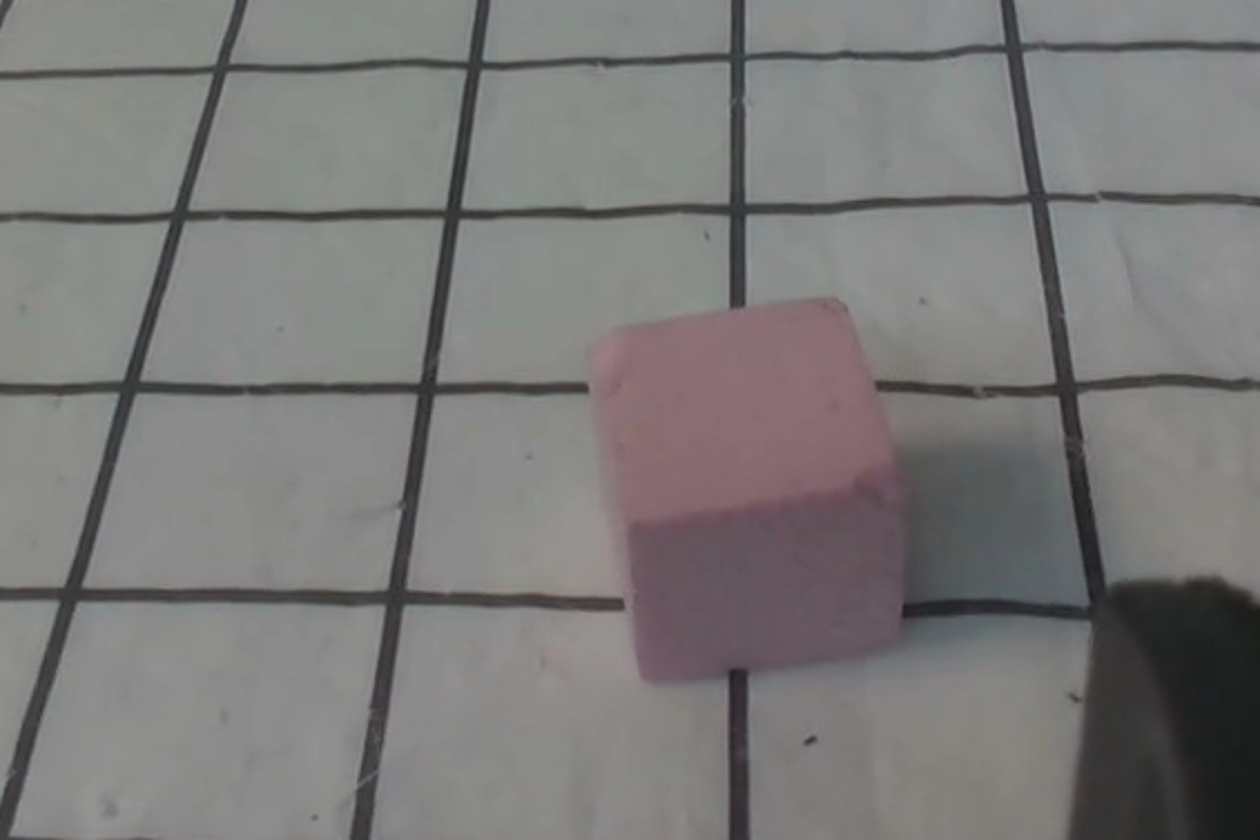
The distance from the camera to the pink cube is 24.7 centimetres.
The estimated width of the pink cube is 3.5 centimetres.
